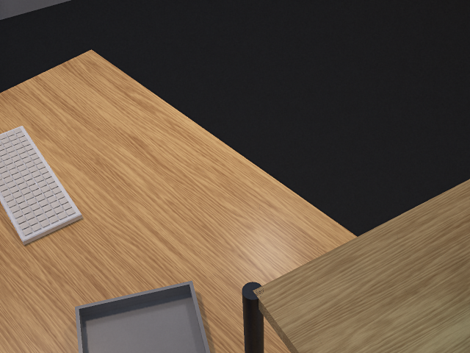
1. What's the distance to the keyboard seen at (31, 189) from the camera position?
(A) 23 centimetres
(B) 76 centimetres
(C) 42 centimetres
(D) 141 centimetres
D
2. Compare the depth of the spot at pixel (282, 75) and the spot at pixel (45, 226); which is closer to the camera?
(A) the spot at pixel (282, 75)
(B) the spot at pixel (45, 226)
B
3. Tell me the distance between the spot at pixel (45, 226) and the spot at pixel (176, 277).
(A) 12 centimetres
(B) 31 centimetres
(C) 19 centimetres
B
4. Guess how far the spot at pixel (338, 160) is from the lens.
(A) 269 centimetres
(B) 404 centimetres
A
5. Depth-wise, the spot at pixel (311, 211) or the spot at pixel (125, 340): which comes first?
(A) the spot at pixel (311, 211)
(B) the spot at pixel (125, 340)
B
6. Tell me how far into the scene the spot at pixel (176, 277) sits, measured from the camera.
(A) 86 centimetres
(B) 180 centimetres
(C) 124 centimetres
C
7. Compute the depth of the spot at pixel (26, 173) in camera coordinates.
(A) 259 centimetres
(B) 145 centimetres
B
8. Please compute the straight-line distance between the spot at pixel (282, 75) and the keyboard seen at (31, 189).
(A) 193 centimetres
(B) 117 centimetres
A
